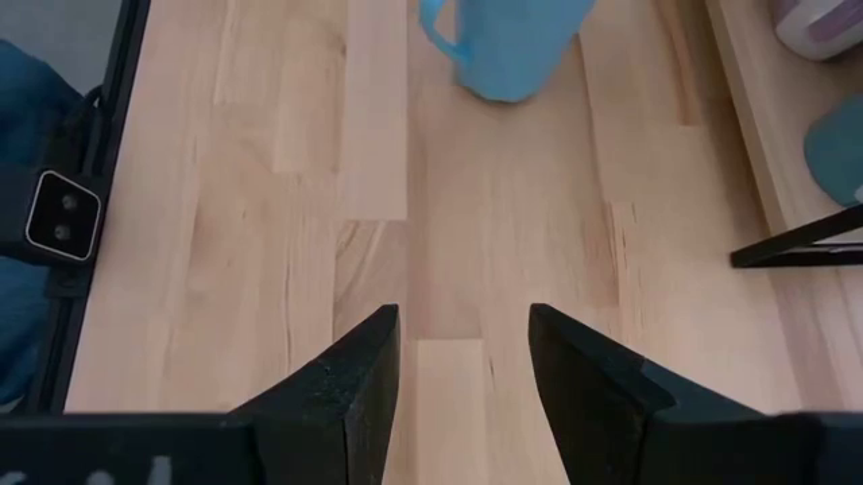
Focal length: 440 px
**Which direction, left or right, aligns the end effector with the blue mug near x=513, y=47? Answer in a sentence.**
With respect to the fingers, the blue mug near x=513, y=47 is located on the right.

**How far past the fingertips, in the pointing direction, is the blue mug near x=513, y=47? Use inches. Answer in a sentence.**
Measured along the approach axis, the fingertips are short of the blue mug near x=513, y=47 by 7.6 inches.

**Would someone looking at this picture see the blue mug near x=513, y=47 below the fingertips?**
No.

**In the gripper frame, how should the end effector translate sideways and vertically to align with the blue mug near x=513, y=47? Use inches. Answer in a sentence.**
The sideways and vertical offset from the gripper's axis to the blue mug near x=513, y=47 is 1.6 inches right and 3.0 inches up.

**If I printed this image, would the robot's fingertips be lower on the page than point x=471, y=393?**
No.

